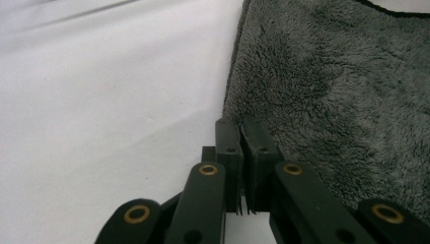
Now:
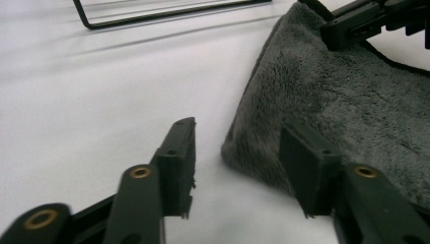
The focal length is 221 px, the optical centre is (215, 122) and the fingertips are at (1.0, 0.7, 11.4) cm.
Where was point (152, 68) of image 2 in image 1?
[130, 37]
